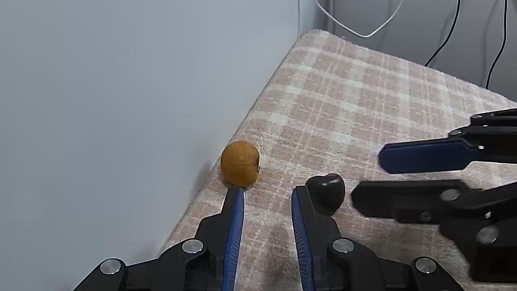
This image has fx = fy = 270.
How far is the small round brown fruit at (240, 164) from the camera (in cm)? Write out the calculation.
Actual size ≈ 2.4 cm
Edges: (219, 163), (259, 165)
Size in pixels = √((259 - 219)² + (165 - 163)²) = 40 px
Depth = focal length · actual size / size in pixels = 270 · 2.4 / 40 = 16.2 cm
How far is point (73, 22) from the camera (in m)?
0.059
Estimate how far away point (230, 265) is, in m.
0.078
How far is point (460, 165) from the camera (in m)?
0.123
